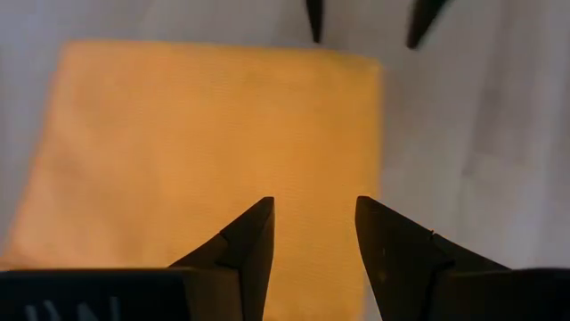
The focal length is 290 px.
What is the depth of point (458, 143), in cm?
17.9
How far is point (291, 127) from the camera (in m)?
0.172
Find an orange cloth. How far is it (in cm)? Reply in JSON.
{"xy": [194, 128], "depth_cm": 17.7}
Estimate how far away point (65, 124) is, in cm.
19.2
